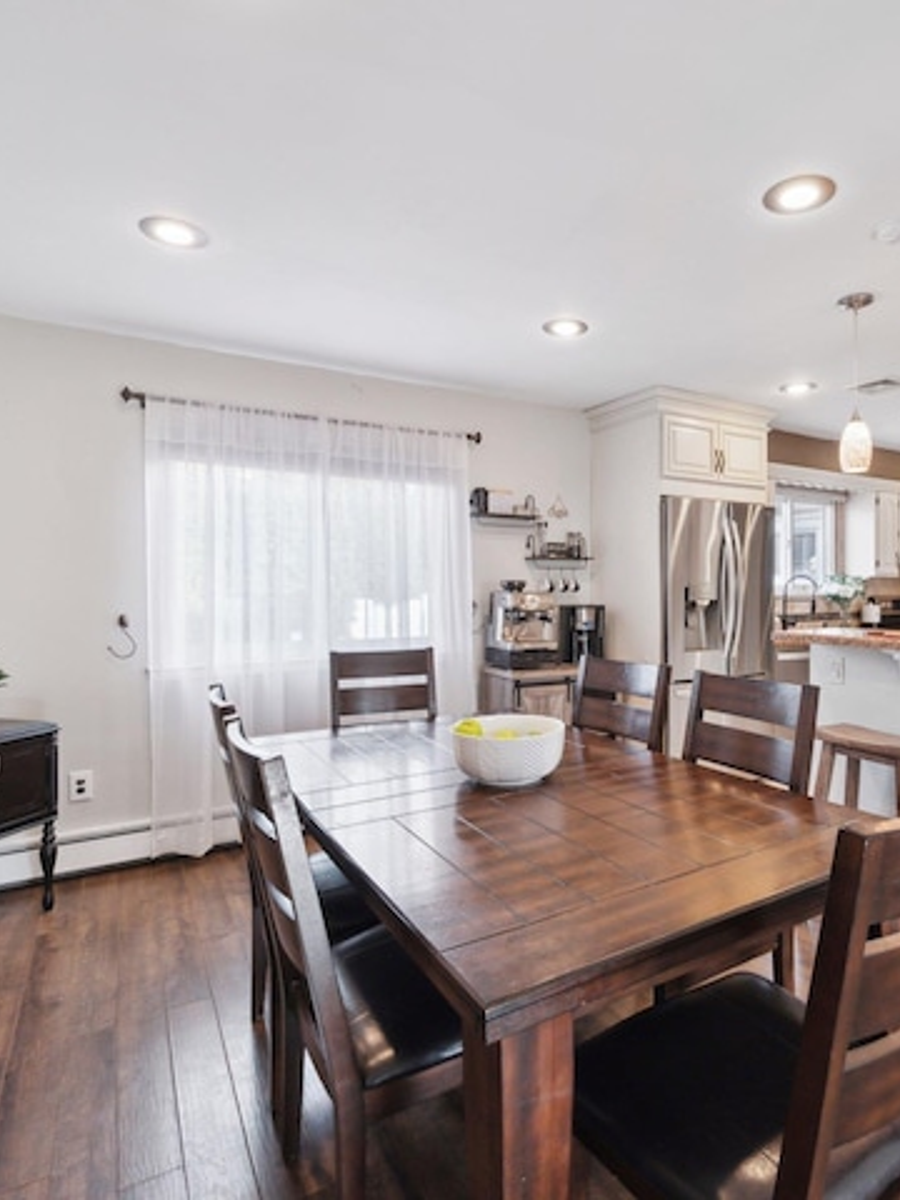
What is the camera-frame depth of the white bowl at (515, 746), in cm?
167.8
